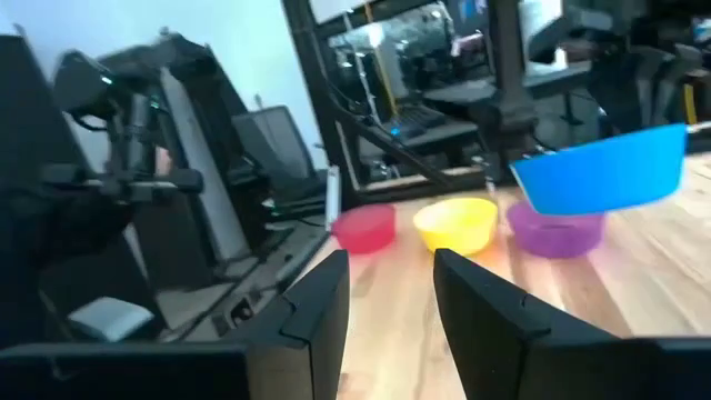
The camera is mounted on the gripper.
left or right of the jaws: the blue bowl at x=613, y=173 Looks like right.
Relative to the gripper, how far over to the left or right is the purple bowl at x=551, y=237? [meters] Roughly 0.22 meters to the right.
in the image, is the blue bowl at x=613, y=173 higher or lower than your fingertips The blue bowl at x=613, y=173 is higher in the image.
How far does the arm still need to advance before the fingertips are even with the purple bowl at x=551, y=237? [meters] About 0.30 meters along the axis.
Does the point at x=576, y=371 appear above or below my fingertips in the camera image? The point at x=576, y=371 appears below the fingertips in the camera image.
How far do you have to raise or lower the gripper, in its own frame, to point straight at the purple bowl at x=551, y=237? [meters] You'd move 0.14 meters down.
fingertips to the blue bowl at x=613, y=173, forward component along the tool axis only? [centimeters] 13 centimeters ahead.
